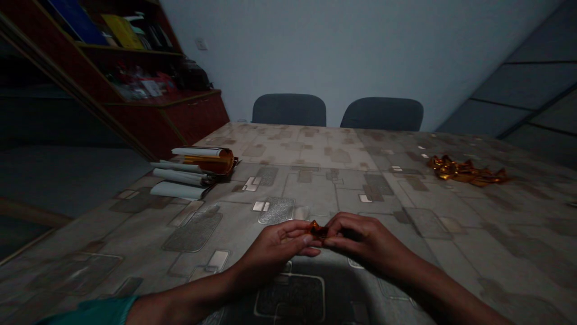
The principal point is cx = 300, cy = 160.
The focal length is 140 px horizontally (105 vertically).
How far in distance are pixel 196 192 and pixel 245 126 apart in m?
0.487

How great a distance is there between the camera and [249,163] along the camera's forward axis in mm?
440

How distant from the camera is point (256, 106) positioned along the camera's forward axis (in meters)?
0.747

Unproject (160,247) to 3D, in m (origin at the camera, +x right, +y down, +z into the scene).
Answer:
(-0.230, 0.190, 0.234)

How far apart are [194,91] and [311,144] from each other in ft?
5.540

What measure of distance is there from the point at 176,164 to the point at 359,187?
0.433 meters

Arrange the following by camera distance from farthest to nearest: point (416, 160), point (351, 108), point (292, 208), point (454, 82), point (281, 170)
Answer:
point (454, 82)
point (351, 108)
point (416, 160)
point (281, 170)
point (292, 208)

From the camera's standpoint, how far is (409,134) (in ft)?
2.259

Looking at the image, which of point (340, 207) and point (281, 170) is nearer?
point (340, 207)

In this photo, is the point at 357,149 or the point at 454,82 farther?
the point at 454,82

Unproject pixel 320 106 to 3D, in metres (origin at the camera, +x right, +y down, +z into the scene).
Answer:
(0.107, -0.372, 0.732)

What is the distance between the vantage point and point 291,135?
0.625 m

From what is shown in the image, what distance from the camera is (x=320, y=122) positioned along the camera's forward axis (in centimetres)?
76.3

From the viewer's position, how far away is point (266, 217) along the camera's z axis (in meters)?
0.285

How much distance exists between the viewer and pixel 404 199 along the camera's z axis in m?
0.337

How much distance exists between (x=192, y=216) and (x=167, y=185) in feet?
0.452

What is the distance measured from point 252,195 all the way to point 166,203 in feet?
0.590

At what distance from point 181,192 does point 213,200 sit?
8.3 centimetres

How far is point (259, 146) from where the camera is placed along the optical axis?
0.534 m

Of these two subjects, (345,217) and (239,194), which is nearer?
(345,217)

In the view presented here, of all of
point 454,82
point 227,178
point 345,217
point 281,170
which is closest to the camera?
point 345,217

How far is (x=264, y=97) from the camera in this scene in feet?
2.361

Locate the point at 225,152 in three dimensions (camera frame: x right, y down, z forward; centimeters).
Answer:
(-20.8, -3.0, 39.9)
